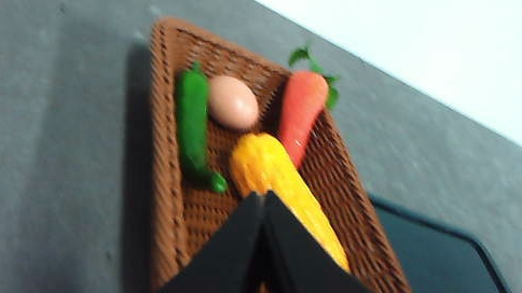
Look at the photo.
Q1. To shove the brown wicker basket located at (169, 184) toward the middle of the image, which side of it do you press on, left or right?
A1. left

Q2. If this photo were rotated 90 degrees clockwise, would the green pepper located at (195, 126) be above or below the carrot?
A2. above

